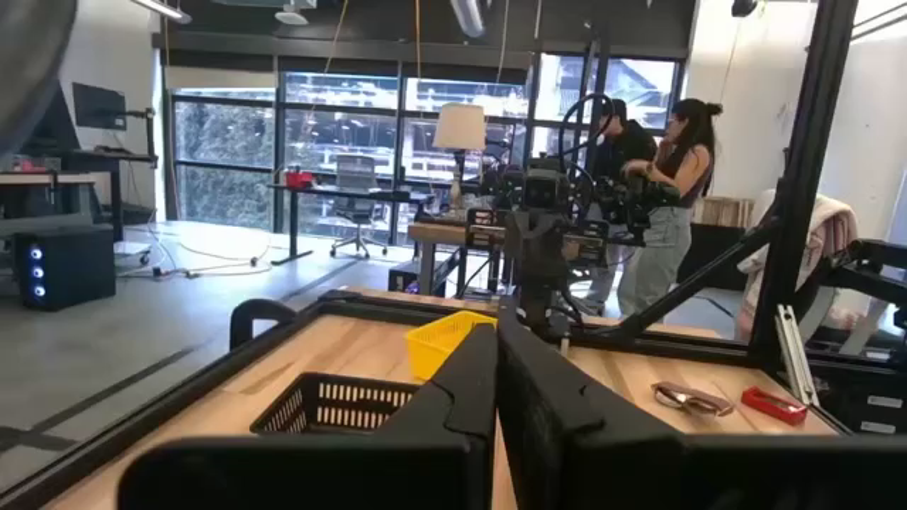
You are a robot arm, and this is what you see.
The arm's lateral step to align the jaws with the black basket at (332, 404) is five inches to the left.
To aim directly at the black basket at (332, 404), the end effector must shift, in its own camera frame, down.
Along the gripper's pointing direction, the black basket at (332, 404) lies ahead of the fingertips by eleven inches.
